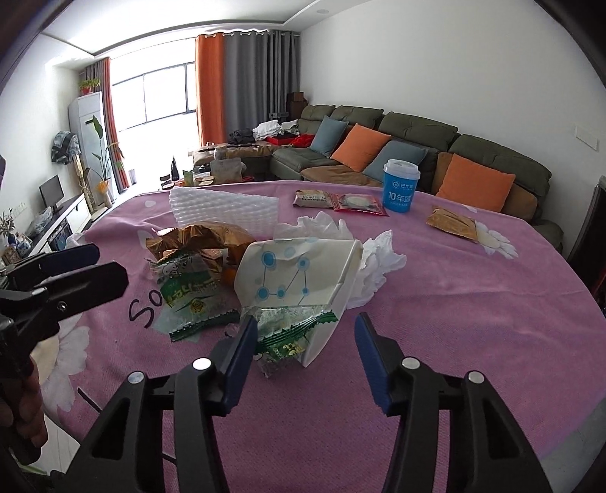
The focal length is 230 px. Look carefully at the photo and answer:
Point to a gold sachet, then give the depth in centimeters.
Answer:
[453,224], 30.4 centimeters

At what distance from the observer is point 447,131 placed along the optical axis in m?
1.19

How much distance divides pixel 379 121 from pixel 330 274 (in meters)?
2.13

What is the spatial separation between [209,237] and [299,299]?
8.0cm

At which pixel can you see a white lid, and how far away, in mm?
(402, 168), 311 mm

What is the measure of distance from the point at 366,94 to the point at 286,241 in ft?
8.36

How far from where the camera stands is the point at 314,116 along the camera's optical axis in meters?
2.42

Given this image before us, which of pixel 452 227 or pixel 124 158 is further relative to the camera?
pixel 124 158

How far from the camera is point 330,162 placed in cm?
179.4

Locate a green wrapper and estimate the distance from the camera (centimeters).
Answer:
(288, 334), 12.3 centimeters

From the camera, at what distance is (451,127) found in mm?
1172

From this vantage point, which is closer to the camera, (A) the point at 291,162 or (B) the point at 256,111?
(A) the point at 291,162

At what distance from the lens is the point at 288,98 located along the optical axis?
303.5 centimetres

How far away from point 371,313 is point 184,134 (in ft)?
15.94

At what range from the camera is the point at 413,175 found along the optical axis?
1.018ft

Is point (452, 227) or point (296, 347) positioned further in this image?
point (452, 227)

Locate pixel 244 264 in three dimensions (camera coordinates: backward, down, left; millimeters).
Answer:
(-166, 0, 44)

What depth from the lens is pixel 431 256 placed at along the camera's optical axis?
9.91 inches

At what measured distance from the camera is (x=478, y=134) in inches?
42.77

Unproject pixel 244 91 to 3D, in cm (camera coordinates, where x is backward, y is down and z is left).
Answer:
(-281.2, -268.1, 95.0)
